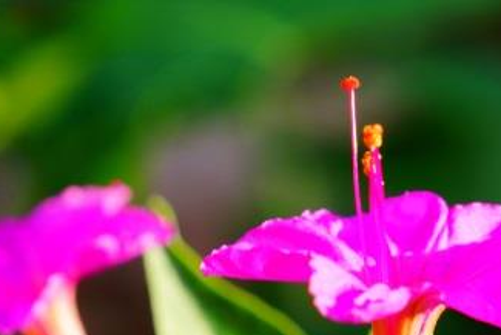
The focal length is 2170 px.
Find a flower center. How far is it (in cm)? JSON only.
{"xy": [375, 190], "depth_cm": 19.6}
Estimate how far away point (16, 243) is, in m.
0.23
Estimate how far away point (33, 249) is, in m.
0.23
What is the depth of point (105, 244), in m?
0.21
